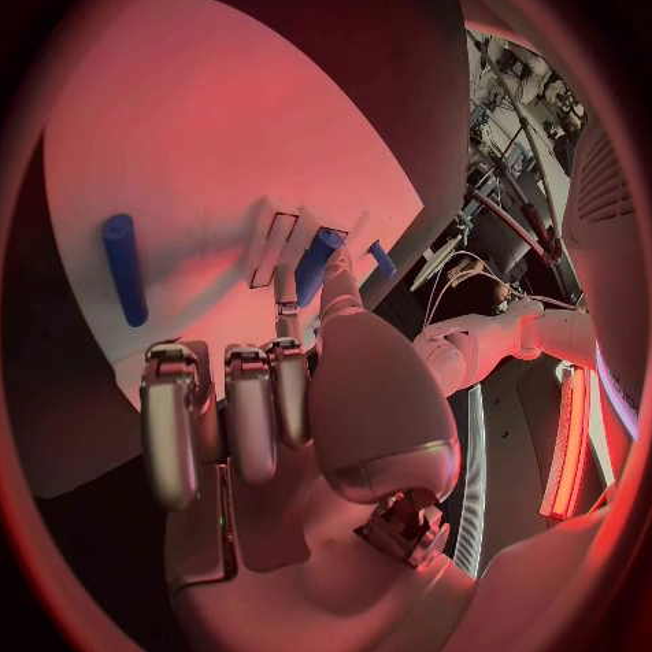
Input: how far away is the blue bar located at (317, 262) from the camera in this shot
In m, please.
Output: 0.131 m.
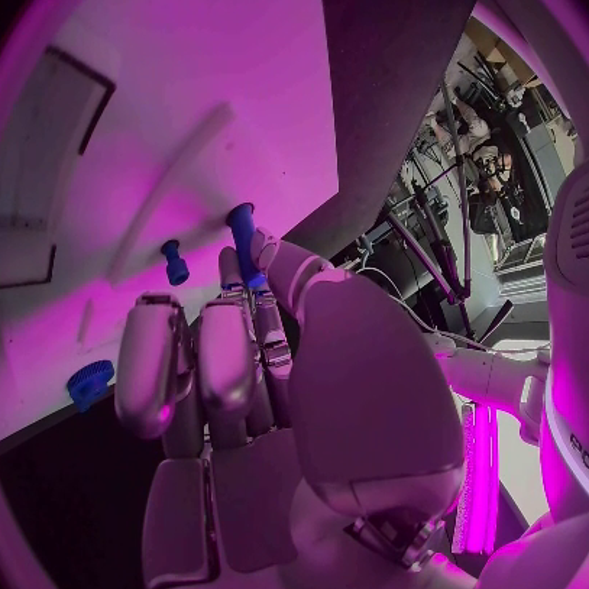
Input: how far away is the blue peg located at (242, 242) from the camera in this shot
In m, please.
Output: 0.123 m.
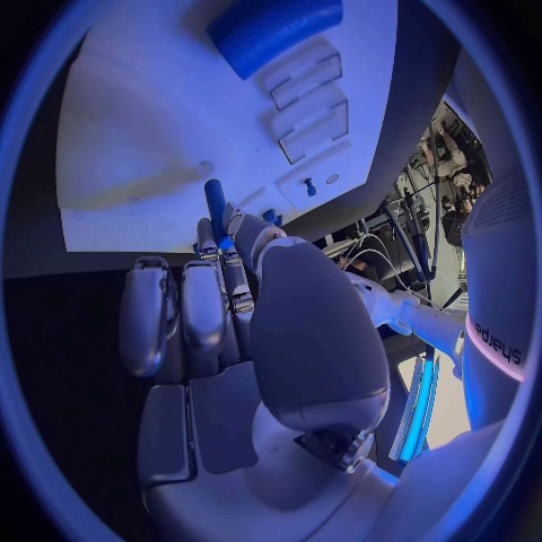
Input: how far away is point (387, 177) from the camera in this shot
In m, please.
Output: 0.282 m.
